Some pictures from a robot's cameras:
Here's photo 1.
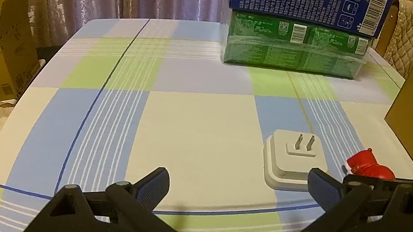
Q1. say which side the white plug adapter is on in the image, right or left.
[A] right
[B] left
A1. [A]

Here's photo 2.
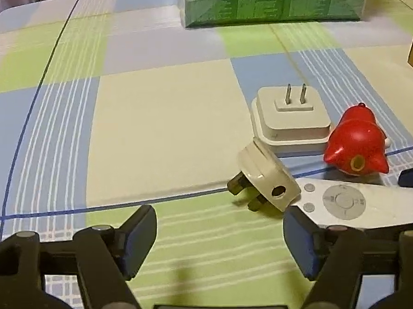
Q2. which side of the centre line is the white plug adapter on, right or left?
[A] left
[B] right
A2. [B]

